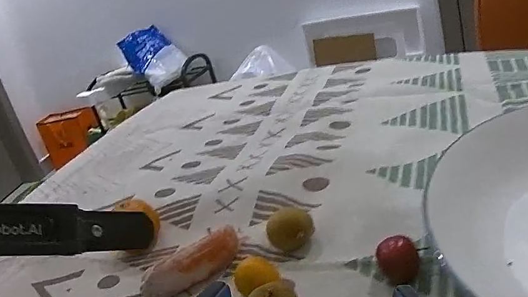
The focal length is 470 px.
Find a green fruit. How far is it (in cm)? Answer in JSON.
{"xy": [289, 226], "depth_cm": 26.6}
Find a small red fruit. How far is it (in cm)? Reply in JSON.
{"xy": [397, 258], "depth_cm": 22.2}
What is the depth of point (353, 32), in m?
1.69
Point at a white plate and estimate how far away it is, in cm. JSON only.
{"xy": [508, 193], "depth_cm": 25.0}
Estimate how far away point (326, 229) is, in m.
0.28
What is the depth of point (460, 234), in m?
0.21
